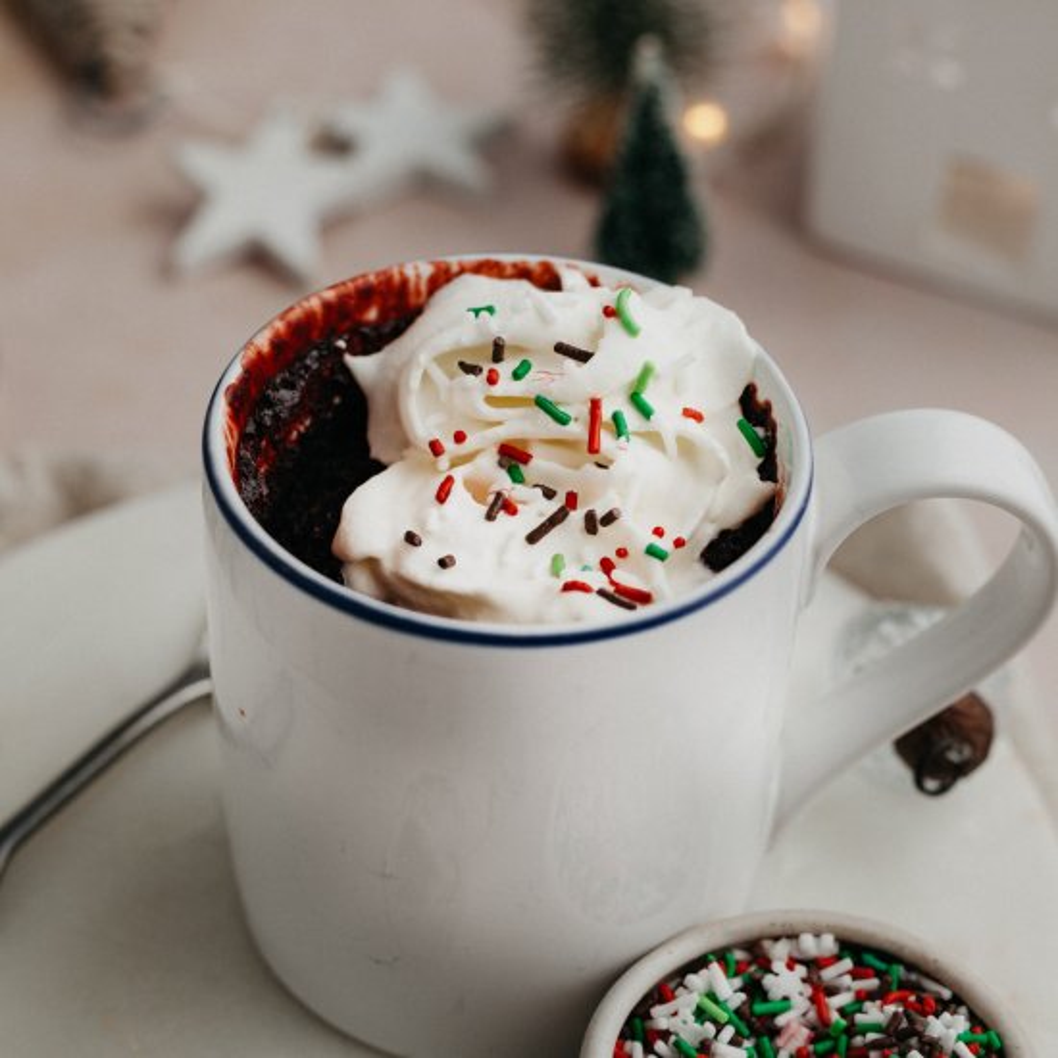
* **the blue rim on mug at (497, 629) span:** 7.8 cm
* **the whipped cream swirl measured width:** 6.1 cm
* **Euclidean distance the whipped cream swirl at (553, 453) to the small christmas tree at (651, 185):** 27.8 cm
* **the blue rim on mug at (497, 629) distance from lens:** 33.6 cm
